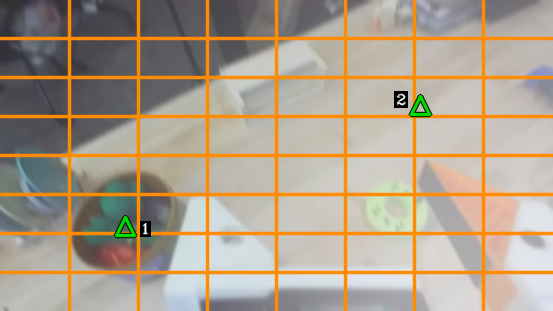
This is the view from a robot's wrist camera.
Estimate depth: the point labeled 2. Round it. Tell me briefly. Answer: Close to 60 centimetres.
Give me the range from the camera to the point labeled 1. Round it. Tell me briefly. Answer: Looks like 44 centimetres.
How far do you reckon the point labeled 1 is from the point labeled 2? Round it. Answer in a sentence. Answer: The distance is about 54 centimetres.
